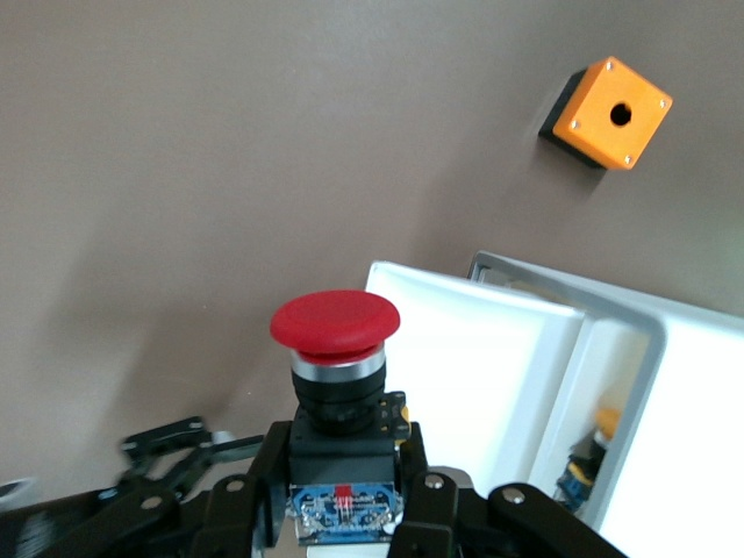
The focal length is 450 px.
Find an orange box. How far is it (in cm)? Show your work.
Pixel: (608, 113)
Endpoints: (564, 88), (649, 139)
Apparent span = √((649 − 564)² + (139 − 88)²) = 99 px
Physical span ≈ 9.8 cm
Distance = focal length × physical span ÷ apparent span = 450 × 9.8 ÷ 99 = 44.5 cm
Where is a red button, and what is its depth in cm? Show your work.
Pixel: (331, 326)
Endpoints: (270, 330), (399, 323)
Apparent span = √((399 − 270)² + (330 − 323)²) = 129 px
Physical span ≈ 3.9 cm
Distance = focal length × physical span ÷ apparent span = 450 × 3.9 ÷ 129 = 13.6 cm
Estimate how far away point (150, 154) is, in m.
0.441
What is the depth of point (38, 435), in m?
0.497
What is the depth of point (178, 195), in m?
0.452
